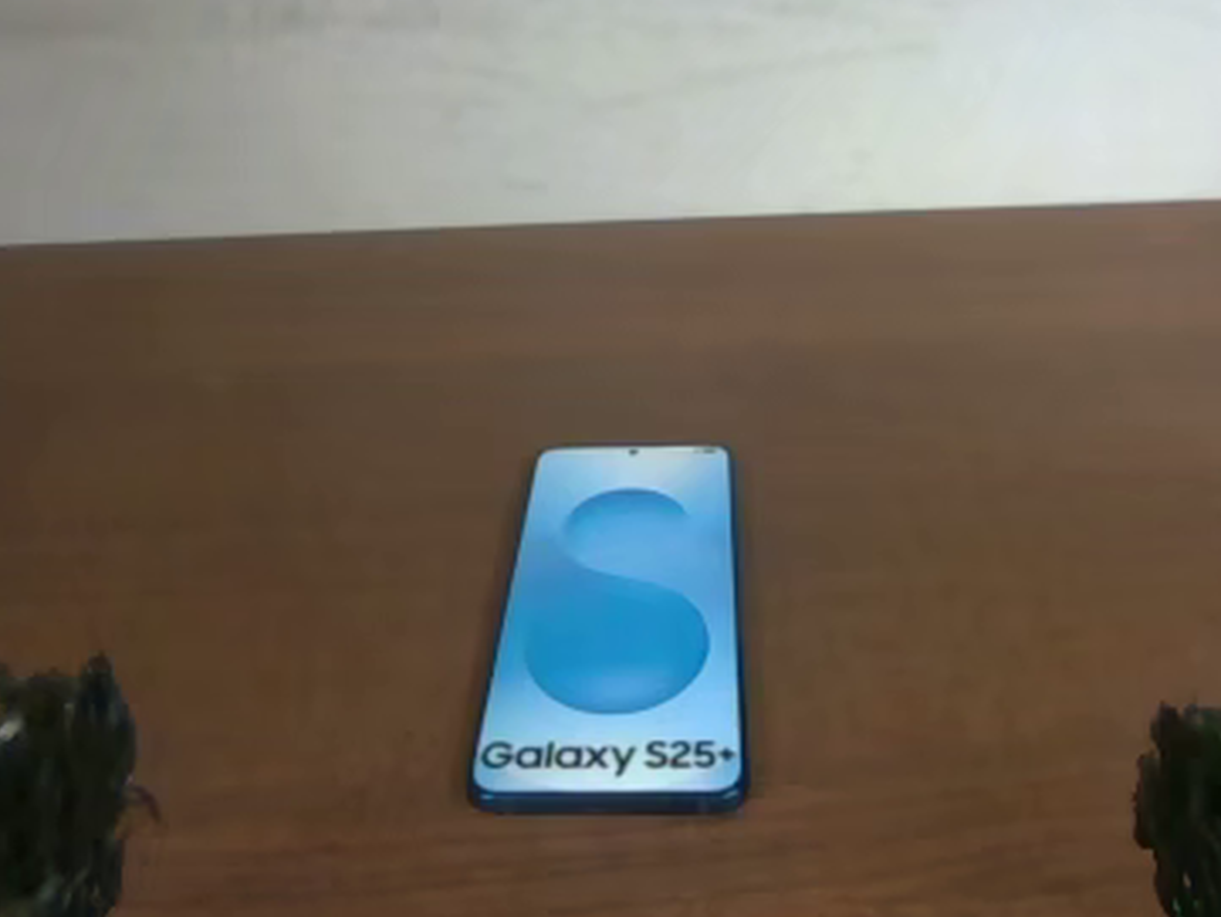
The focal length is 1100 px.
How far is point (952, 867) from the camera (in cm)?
27.6
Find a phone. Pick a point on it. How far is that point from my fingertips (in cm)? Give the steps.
Where the fingertips would meet: at (647, 757), depth ≈ 9.5 cm
Phone: at (613, 708), depth ≈ 31.7 cm
Forward = object depth − fingertip depth = 31.7 − 9.5 = 22.2 cm
Right of the fingertips ≈ -1.2 cm
Down from the fingertips ≈ 6.4 cm
Distance = √(forward² + right² + down²) = √(22.2² + (-1.2)² + 6.4²) = 23.1 cm
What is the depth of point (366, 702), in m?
0.328
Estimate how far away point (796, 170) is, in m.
0.621
